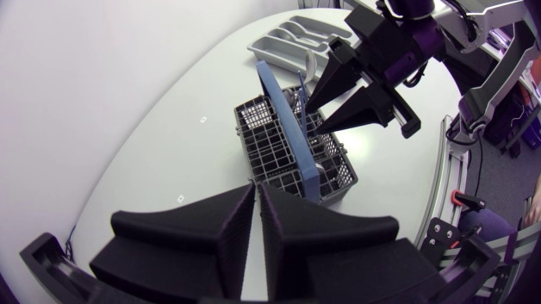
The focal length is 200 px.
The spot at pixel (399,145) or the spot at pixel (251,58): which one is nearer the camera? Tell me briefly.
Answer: The spot at pixel (399,145), I think.
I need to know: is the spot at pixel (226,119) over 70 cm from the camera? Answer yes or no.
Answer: no
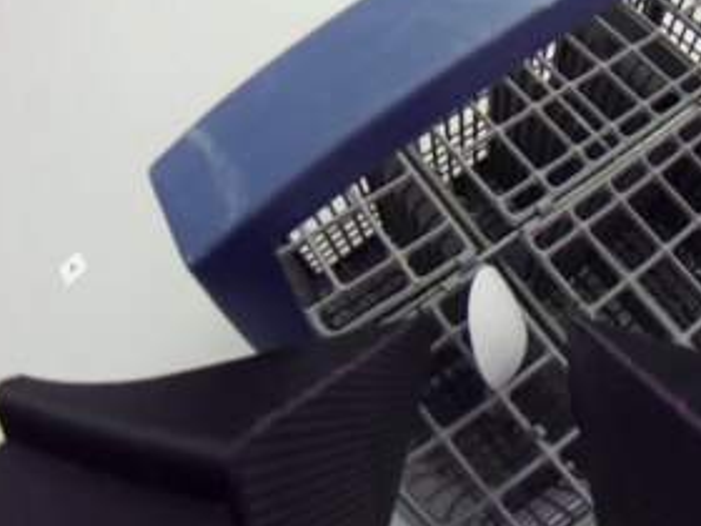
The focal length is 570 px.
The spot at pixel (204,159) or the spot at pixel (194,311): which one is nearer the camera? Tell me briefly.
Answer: The spot at pixel (204,159), I think.
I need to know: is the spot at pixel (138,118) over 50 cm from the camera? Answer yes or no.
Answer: no
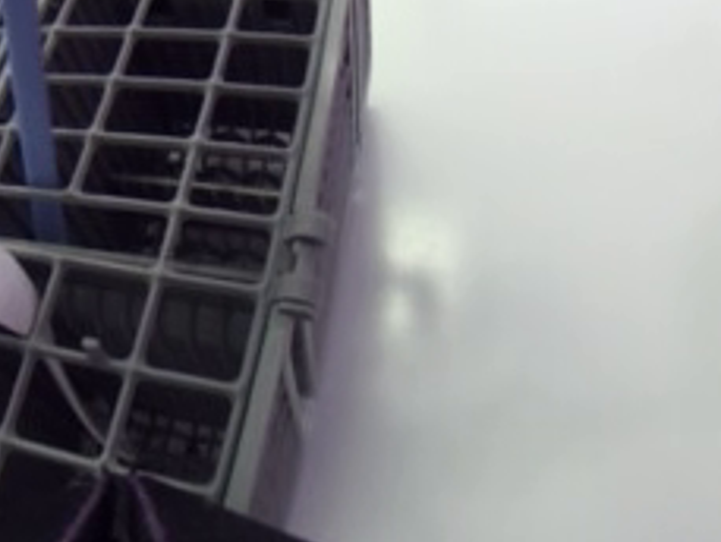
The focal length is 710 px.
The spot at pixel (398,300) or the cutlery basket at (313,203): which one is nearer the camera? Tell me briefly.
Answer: The cutlery basket at (313,203), I think.
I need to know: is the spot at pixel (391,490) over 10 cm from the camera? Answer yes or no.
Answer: yes
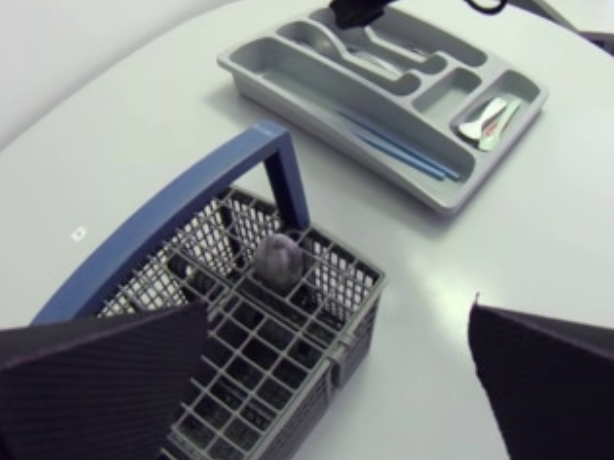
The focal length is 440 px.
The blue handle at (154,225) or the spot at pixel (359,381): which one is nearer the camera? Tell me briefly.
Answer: The blue handle at (154,225), I think.
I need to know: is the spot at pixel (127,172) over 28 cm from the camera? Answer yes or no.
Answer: yes
